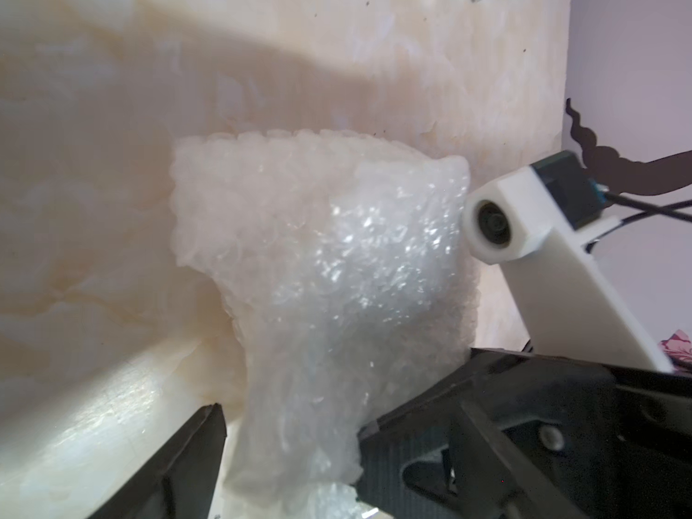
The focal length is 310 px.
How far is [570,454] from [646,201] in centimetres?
61.0

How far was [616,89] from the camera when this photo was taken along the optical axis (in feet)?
1.675

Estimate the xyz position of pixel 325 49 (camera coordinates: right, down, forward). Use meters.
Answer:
(-0.011, -0.101, 0.156)

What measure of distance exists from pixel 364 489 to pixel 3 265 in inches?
4.86

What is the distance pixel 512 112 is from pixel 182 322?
1.273ft

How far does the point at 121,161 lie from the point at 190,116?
29mm

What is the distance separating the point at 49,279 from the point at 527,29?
18.95 inches

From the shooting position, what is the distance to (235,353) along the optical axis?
0.139 meters

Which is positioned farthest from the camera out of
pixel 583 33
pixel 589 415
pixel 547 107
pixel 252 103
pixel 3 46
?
pixel 583 33

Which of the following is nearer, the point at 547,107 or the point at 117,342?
the point at 117,342

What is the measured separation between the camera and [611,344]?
0.118 metres

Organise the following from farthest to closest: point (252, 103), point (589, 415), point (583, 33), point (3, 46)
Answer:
point (583, 33) → point (252, 103) → point (589, 415) → point (3, 46)

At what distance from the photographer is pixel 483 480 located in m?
0.080

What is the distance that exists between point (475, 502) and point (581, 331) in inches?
3.08

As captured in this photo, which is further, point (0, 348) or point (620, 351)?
point (620, 351)

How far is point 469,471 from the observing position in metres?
0.088

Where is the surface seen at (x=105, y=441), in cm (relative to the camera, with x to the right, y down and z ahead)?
(-8.5, 6.0, 10.6)

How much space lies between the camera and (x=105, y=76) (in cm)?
9.4

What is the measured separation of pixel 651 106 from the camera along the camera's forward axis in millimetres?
491

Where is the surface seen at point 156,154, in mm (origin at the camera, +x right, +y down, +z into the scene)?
(-68, -35, 107)

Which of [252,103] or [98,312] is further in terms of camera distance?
[252,103]

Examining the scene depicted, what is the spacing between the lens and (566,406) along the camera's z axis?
103 millimetres

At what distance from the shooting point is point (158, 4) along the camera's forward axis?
10.2 centimetres
